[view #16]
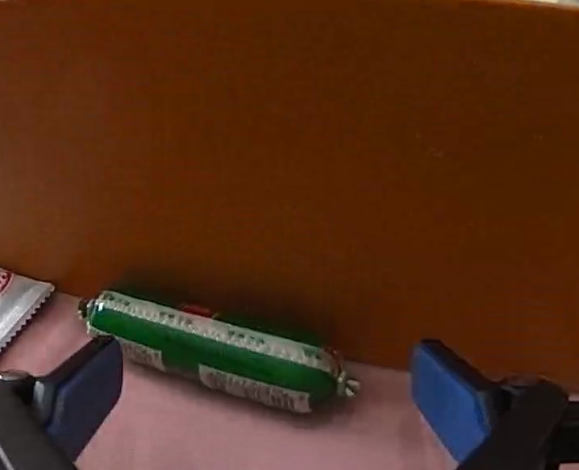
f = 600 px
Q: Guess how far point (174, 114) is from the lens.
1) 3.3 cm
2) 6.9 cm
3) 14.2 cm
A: 3
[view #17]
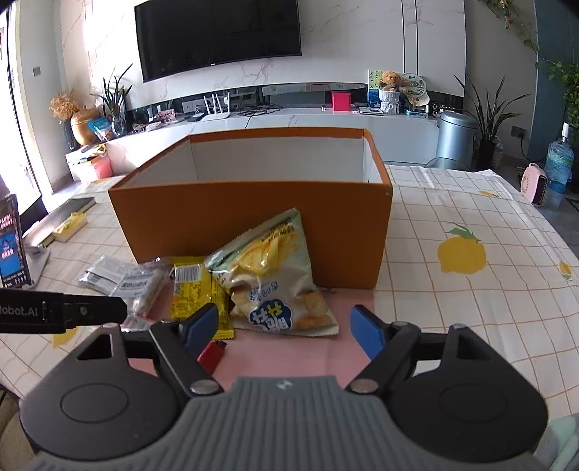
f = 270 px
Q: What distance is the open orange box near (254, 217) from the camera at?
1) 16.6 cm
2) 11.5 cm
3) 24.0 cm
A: 3
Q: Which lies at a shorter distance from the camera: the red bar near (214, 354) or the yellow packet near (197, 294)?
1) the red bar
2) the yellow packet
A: 1
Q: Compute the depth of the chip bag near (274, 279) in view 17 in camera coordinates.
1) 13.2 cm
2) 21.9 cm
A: 2
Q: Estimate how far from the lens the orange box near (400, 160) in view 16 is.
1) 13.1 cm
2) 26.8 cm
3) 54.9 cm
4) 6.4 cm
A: 1
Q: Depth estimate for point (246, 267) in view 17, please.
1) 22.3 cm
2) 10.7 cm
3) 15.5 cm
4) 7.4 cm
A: 1
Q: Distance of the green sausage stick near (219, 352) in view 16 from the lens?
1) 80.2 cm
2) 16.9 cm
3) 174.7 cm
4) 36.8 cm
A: 2
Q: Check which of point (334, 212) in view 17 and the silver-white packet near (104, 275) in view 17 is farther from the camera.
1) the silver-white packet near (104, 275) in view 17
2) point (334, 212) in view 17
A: 1
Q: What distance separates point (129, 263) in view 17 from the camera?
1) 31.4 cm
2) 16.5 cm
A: 1
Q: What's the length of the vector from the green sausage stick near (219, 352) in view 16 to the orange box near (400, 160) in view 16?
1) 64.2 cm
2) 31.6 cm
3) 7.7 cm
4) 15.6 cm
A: 3
